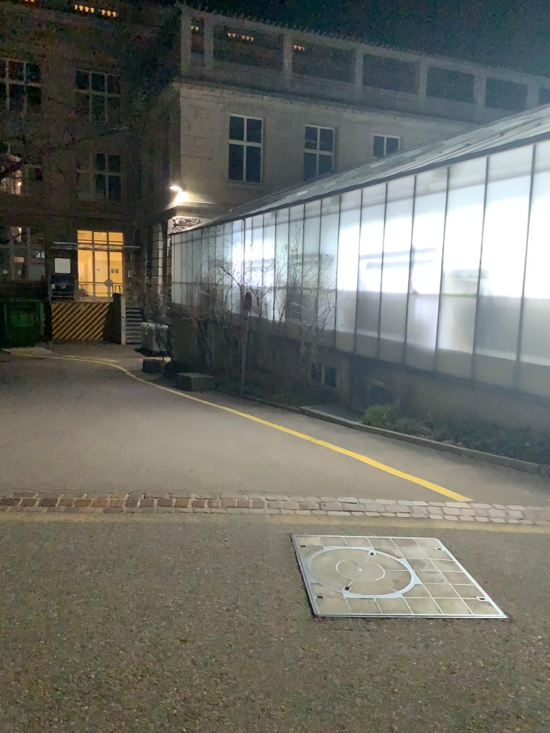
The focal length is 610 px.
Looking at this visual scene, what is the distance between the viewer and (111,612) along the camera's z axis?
317 cm

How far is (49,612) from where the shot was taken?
10.3ft

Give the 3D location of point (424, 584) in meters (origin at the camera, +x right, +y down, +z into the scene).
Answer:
(0.90, 1.36, 3.66)

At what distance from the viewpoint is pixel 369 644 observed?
9.86ft

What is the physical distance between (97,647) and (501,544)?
287 centimetres

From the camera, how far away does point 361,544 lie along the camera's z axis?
4207 millimetres

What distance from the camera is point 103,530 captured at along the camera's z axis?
13.9ft

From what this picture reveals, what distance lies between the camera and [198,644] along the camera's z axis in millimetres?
2934

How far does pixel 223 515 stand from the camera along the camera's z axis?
4.63m

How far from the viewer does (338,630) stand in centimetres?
312

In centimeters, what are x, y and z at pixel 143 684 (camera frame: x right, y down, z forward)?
(-56, 140, 262)

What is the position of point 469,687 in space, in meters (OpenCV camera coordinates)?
(0.88, 1.47, 2.72)

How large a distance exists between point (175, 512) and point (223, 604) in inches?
54.1

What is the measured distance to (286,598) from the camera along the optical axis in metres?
3.42
